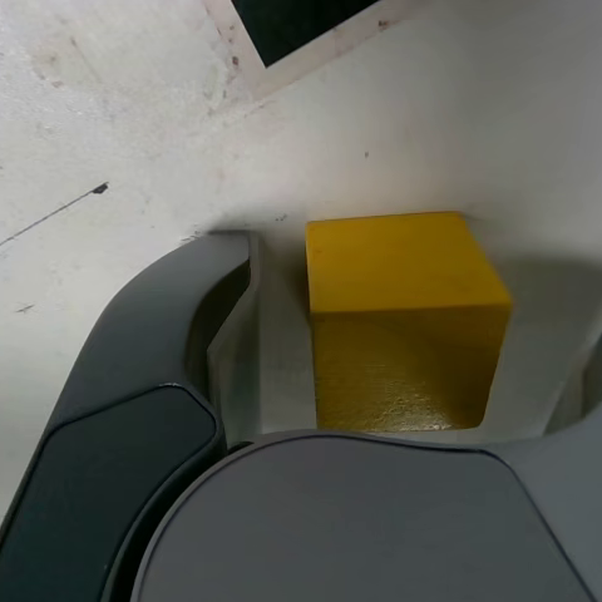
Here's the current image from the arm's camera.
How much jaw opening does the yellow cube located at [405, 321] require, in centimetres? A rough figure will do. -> 4 centimetres wide.
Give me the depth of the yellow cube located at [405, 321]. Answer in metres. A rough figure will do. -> About 0.10 metres from the camera.
